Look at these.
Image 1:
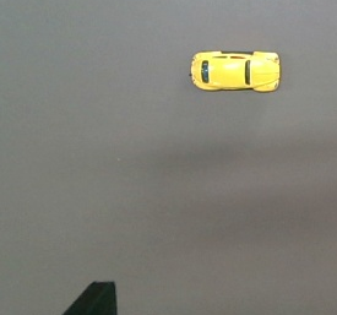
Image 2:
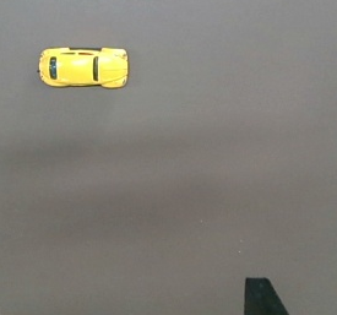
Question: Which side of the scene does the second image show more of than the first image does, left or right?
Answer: right

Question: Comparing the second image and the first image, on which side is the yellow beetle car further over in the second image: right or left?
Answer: left

